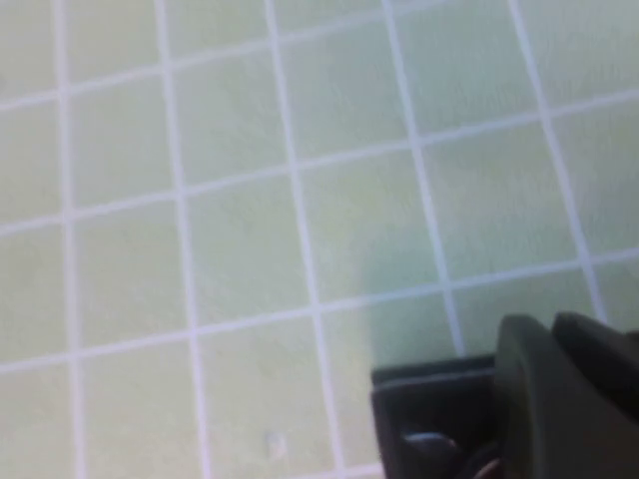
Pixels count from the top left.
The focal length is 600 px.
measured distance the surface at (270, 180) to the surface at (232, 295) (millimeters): 40
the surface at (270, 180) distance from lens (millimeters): 197
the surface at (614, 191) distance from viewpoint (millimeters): 178
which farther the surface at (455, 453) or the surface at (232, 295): surface at (232, 295)
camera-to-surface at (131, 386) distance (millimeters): 188
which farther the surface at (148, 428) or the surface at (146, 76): surface at (146, 76)
